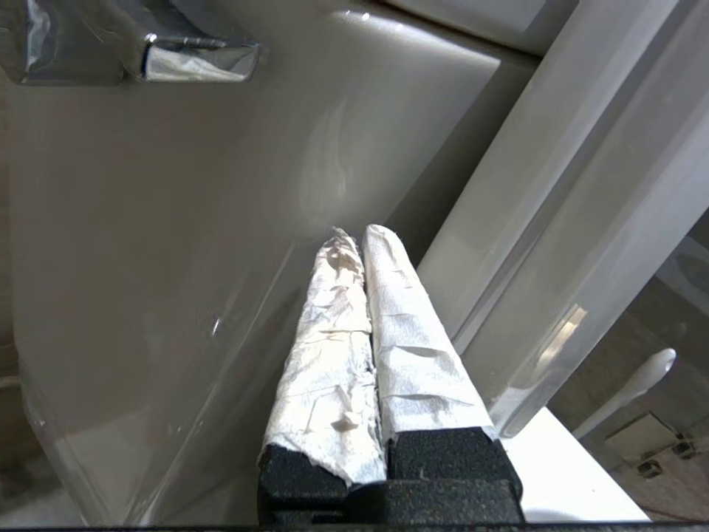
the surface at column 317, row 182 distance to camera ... 14.0 cm.
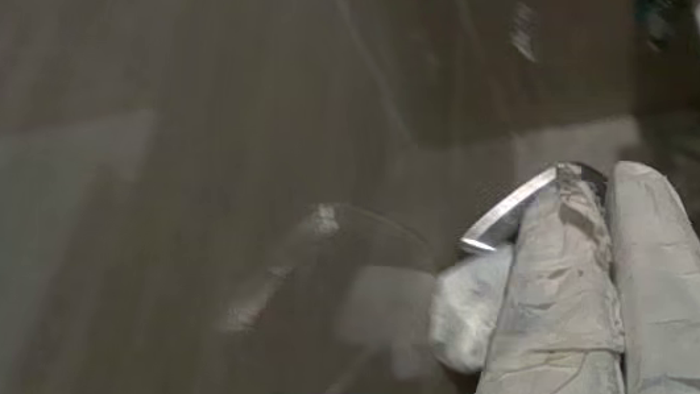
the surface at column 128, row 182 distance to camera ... 48.7 cm.
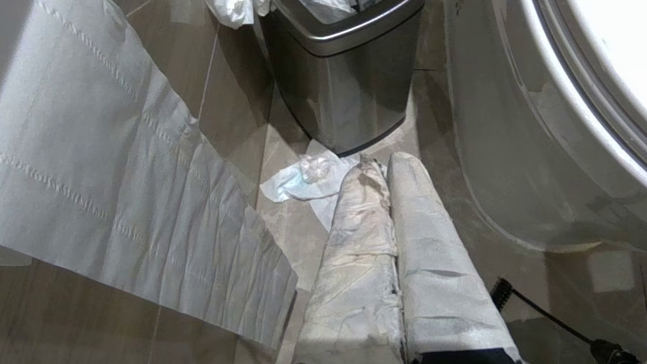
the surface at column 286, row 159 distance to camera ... 84.5 cm.
